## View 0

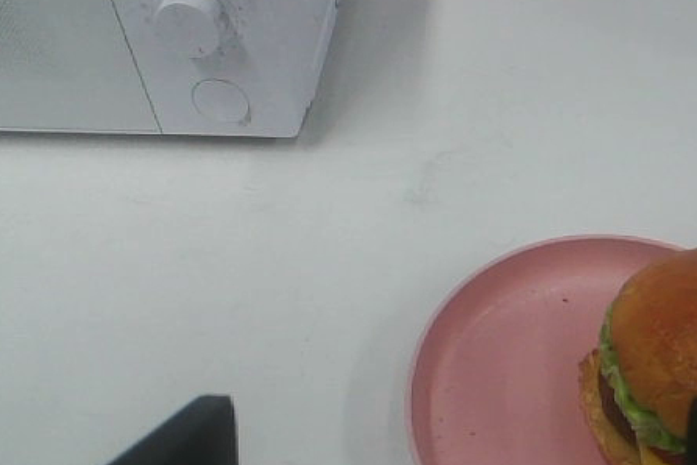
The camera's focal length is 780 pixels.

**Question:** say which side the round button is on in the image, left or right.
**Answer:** left

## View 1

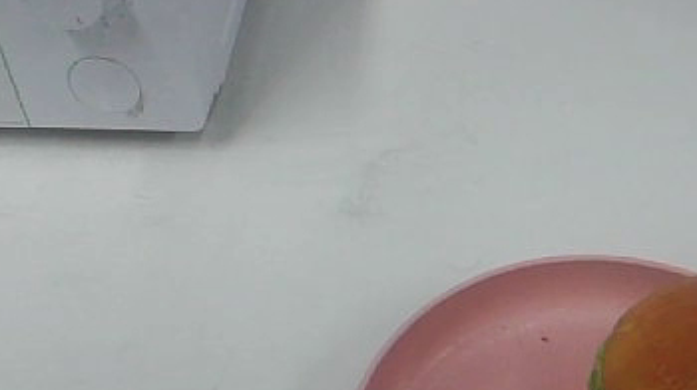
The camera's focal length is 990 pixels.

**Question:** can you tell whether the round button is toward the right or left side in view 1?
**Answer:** left

